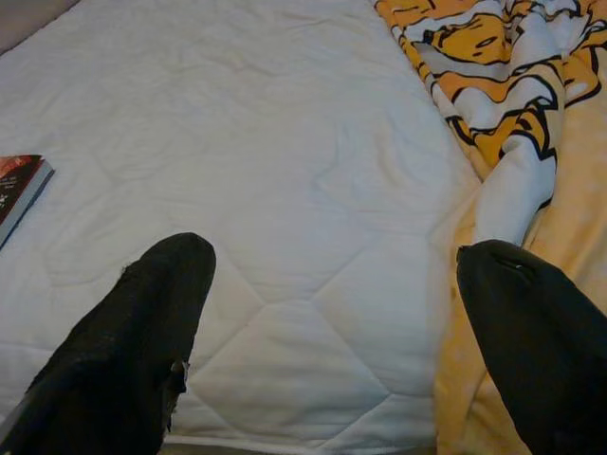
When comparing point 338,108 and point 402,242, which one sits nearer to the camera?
point 402,242

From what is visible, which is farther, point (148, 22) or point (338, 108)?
point (148, 22)

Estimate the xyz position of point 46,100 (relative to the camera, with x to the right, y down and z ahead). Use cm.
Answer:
(-39.9, -19.3, 58.9)

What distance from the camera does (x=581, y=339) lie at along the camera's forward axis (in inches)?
2.45

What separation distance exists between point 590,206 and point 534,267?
25.7cm

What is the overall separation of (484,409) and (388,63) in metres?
0.440

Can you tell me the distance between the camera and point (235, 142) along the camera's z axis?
0.445 meters

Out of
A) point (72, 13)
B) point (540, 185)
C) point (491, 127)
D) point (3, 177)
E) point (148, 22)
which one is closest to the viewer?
point (540, 185)

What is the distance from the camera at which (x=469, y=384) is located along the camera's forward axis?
0.254 m

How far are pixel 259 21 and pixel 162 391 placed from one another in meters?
0.761

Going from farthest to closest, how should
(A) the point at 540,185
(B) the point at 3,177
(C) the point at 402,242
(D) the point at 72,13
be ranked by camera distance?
1. (D) the point at 72,13
2. (B) the point at 3,177
3. (C) the point at 402,242
4. (A) the point at 540,185

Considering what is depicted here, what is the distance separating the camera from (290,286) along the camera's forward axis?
0.311 m

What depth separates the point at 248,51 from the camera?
2.036ft

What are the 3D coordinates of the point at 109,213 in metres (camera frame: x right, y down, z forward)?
(-0.200, -0.014, 0.389)

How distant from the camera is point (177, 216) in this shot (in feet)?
1.226

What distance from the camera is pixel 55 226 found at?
0.385 meters

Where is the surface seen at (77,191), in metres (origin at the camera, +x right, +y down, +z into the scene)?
(-0.251, -0.039, 0.420)

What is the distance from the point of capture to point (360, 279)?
30.6 cm

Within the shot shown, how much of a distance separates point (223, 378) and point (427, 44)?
486 millimetres

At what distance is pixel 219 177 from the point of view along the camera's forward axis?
1.328ft

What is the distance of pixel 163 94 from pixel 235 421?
17.81 inches

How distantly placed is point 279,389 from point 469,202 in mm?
223

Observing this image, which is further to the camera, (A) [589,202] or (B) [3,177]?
(B) [3,177]
